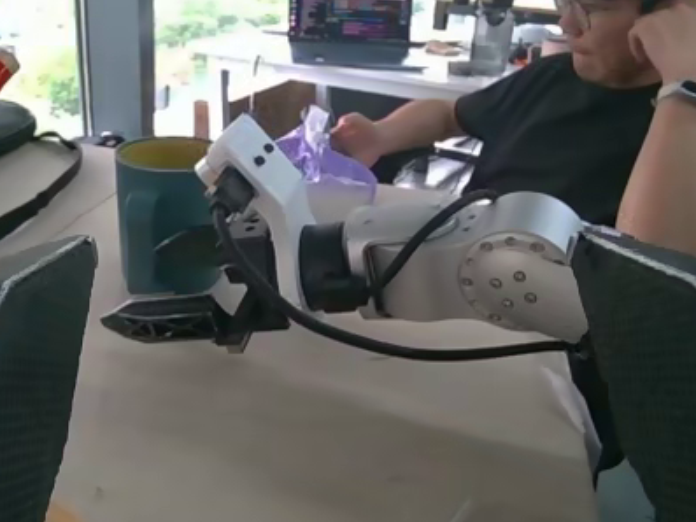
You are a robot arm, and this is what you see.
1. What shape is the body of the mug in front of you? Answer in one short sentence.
The mug's body is roughly cylindrical.
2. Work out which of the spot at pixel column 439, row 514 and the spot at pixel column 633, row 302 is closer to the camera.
the spot at pixel column 633, row 302
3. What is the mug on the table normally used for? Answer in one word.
Drinking
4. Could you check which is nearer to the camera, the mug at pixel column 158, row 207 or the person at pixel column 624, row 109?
the mug
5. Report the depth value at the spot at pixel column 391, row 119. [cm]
124.4 centimetres
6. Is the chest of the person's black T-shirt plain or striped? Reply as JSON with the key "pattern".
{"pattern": "plain"}
